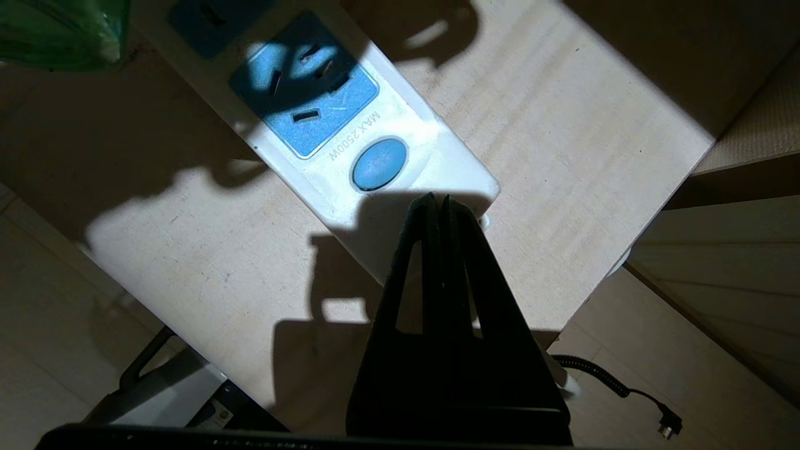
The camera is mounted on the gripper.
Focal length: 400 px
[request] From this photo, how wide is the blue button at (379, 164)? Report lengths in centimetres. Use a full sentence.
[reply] The real width of the blue button at (379, 164) is roughly 1.4 cm.
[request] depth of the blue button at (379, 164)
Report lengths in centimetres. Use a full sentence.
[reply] In camera coordinates, the blue button at (379, 164) has a depth of 14.0 cm.
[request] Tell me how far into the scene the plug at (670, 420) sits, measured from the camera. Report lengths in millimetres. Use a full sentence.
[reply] The depth of the plug at (670, 420) is 962 mm.
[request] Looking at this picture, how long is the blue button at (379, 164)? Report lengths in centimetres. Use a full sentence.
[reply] A ruler laid along the blue button at (379, 164) would read about 2.2 cm.
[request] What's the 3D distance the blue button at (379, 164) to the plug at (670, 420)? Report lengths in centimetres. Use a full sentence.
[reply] The Euclidean distance from the blue button at (379, 164) to the plug at (670, 420) measures 116.5 cm.
